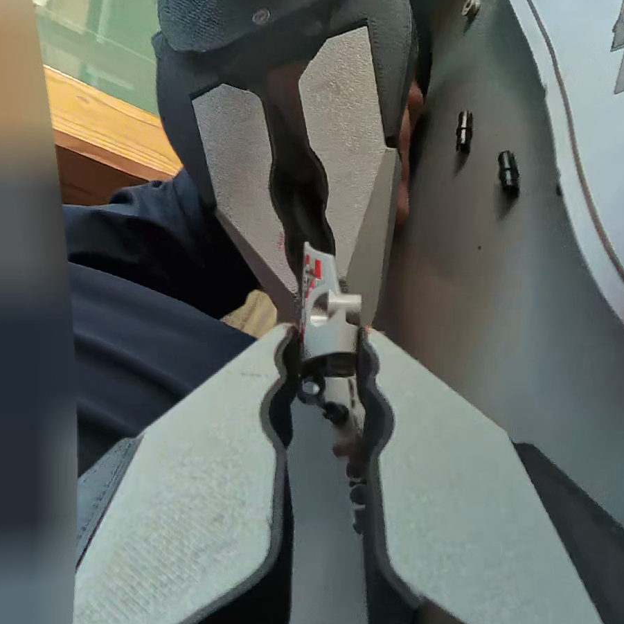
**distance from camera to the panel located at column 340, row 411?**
136mm

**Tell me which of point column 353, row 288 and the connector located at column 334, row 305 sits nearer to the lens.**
the connector located at column 334, row 305

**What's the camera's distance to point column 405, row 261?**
235mm

